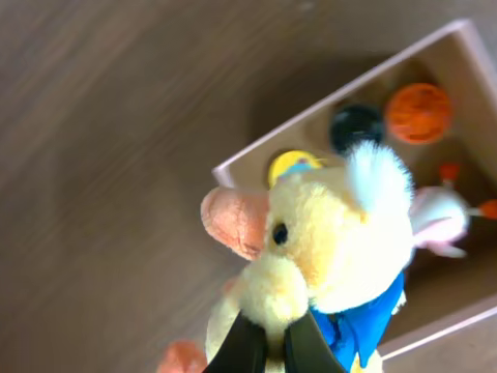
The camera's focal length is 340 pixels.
The orange disc at x=418, y=110 measures 55mm across.
From where the picture was taken, the pink toy at x=441, y=212 is about 277mm away.
From the lens, the orange disc at x=418, y=110 is about 287mm away.
